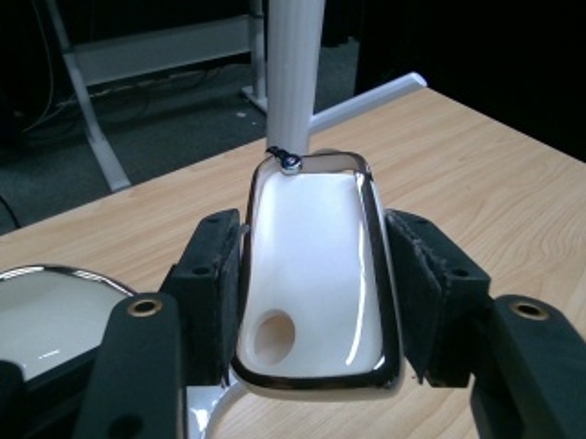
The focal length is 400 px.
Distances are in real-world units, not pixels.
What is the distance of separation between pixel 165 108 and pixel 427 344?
6.488 ft

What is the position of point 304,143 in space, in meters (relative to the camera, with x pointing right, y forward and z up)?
(0.005, 0.176, 0.033)

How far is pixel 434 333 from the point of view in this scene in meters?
0.077

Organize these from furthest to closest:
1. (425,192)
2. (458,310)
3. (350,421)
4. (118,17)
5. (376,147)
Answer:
1. (118,17)
2. (376,147)
3. (425,192)
4. (350,421)
5. (458,310)

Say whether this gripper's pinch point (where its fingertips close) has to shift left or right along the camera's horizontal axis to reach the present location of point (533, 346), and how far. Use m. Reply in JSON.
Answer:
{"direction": "right", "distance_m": 0.032}

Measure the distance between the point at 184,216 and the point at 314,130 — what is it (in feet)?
0.862

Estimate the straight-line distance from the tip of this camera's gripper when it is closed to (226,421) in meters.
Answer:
0.204

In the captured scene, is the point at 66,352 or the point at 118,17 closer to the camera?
the point at 66,352

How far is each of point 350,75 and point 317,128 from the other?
2.201m

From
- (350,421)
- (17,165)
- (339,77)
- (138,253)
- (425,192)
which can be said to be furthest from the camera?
(339,77)

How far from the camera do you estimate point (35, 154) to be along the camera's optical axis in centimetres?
158.7

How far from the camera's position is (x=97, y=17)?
1.384 meters

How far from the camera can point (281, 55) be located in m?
0.149

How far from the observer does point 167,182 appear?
0.442 metres

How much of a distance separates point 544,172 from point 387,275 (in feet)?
1.591

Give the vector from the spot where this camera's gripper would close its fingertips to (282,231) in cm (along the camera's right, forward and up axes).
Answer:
(-0.6, -1.8, 0.5)

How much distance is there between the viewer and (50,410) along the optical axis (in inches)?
2.33

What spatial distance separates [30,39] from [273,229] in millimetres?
1893

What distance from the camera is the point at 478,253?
1.257ft

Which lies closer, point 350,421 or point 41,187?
point 350,421

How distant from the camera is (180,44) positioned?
160.7cm

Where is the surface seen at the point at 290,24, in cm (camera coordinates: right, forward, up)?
(-0.1, 14.0, 6.9)

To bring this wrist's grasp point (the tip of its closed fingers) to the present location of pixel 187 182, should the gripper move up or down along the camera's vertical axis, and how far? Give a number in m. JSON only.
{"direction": "up", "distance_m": 0.050}

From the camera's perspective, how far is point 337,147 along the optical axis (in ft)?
1.656

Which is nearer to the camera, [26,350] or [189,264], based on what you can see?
[189,264]

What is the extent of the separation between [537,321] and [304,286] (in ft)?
0.141

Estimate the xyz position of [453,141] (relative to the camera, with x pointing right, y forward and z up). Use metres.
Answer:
(0.206, 0.522, 0.100)
